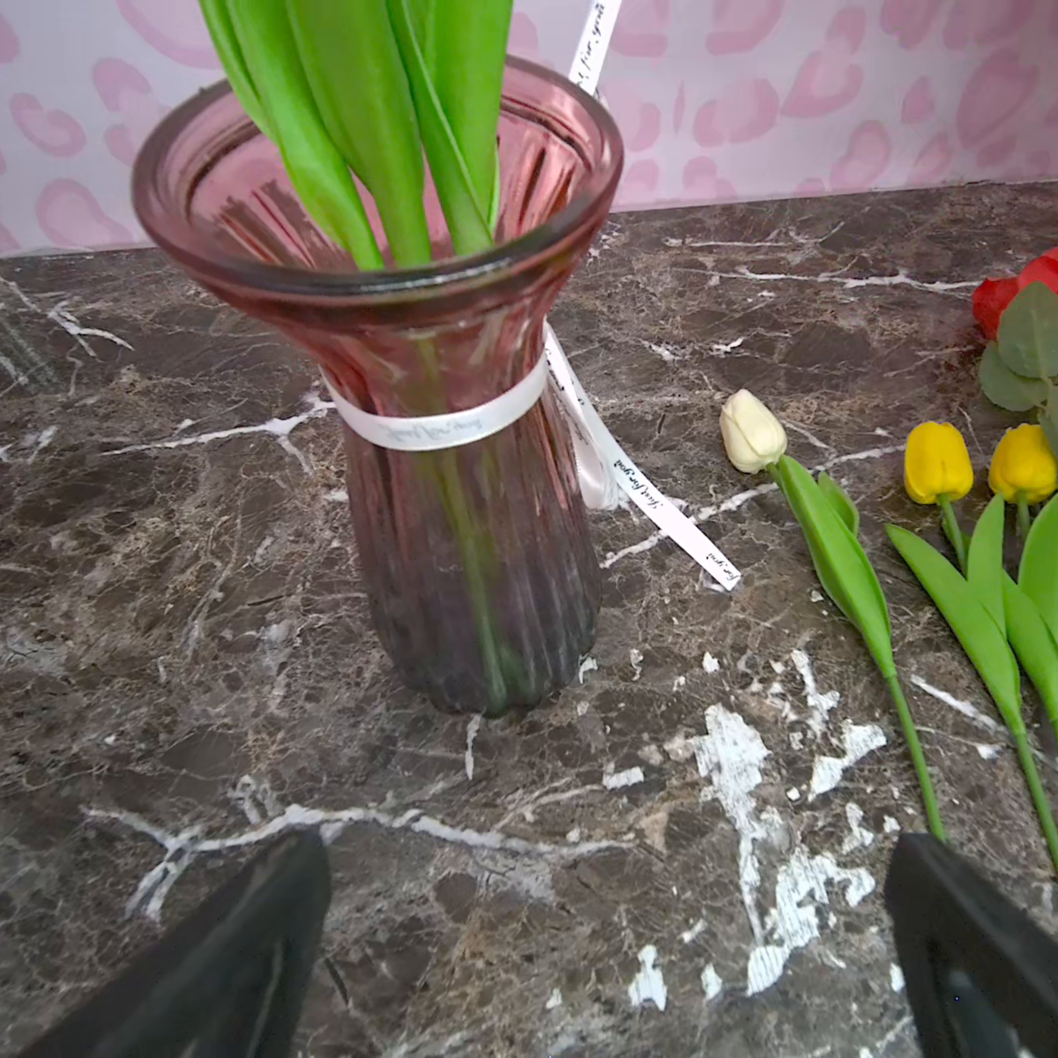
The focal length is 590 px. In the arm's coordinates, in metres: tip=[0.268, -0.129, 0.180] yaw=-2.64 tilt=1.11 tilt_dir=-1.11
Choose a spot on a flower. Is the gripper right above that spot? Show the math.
Flower: at (938, 460)
Going straight down, the gripper lands at: (566, 944)
Error right in the image: about 0.201 m
Error up in the image: about 0.213 m
Image right, in the arm's axes = (cos(yaw), sin(yaw)) = (cos(-2.64), sin(-2.64)) = (-0.877, -0.481)
Image up, in the arm's axes = (-sin(yaw), cos(yaw)) = (0.481, -0.877)
Move = error right * image right + error up * image up = 0.201 * (-0.877, -0.481) + 0.213 * (0.481, -0.877) = (-0.074, -0.283) m
Target = tip + move = (0.268, -0.129) + (-0.074, -0.283) = (0.194, -0.412) m
Distance to move = sqrt((-0.074)^2 + (-0.283)^2) = 0.293 m
Lined up (within 0.02 m)? 0.293 >= 0.02, so no
